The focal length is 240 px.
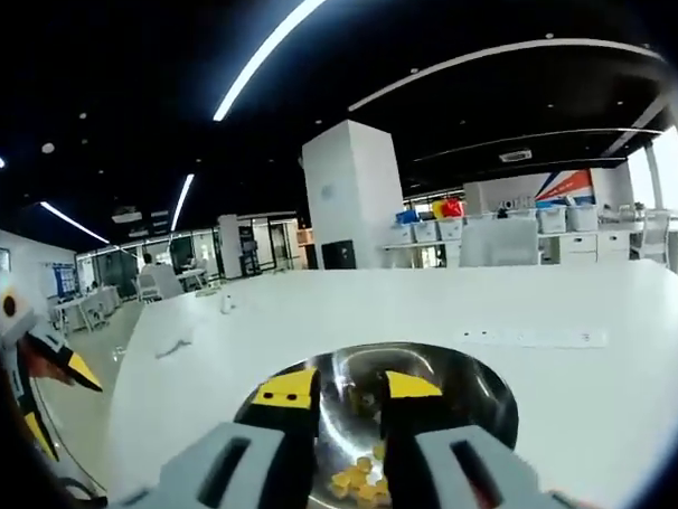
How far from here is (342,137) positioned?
2946 mm

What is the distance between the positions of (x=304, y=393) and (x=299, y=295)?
0.852m

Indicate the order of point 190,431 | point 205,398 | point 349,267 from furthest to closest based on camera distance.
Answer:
1. point 349,267
2. point 205,398
3. point 190,431

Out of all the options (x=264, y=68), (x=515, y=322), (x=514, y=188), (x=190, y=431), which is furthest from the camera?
(x=514, y=188)

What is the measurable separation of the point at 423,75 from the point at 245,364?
303.7cm

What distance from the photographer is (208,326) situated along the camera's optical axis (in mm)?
651

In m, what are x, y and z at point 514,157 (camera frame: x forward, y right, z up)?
(4.431, 4.439, 2.546)

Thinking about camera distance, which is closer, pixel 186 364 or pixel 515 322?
pixel 515 322

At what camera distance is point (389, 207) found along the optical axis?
326.1 cm

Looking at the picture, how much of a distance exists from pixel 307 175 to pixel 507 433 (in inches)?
149.31

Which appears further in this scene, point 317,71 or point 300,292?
point 317,71

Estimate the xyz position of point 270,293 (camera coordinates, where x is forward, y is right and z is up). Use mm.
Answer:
(1046, -318, -179)

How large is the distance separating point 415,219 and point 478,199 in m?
6.424

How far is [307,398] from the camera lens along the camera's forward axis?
2.91 inches

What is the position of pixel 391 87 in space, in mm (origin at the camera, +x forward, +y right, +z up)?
(2308, 607, 2046)

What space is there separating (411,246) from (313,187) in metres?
1.788

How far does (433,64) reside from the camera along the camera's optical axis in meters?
1.830

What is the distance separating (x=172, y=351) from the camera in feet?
1.481

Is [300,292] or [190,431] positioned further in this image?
[300,292]

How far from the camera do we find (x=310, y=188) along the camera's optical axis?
3.536m

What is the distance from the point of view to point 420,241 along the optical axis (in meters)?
2.466

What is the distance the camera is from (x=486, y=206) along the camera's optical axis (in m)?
7.236

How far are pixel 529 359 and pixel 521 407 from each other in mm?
106
